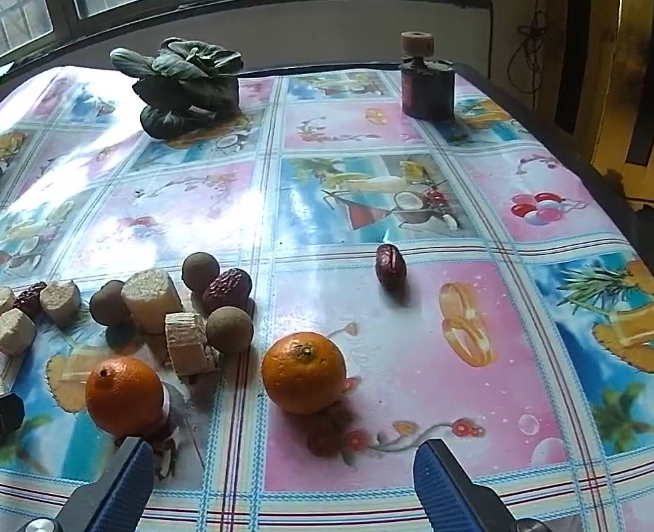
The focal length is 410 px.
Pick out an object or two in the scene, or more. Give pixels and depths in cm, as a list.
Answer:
- lone date (390, 264): 21.3 cm
- small dark jar (427, 78): 38.8 cm

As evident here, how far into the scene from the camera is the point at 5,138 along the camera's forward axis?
0.40 meters

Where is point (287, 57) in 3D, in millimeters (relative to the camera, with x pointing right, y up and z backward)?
(-106, 676, -1201)

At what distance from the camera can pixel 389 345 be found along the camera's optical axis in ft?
0.63

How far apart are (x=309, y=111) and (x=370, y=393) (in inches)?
14.19

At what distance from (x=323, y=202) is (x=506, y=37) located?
1.34 m

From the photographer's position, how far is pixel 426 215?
0.890 feet

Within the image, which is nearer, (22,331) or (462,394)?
(462,394)

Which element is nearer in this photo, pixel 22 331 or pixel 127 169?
pixel 22 331

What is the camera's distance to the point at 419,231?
0.846 feet

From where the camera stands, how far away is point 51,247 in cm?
27.5

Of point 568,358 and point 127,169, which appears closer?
point 568,358

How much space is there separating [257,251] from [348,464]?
0.14 metres

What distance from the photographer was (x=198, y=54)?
0.45 metres

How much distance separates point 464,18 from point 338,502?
1450mm

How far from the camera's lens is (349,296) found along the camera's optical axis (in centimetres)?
21.7

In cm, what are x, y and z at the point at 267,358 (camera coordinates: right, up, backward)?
(-2.4, -3.7, -16.0)

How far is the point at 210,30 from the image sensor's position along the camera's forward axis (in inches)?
43.67
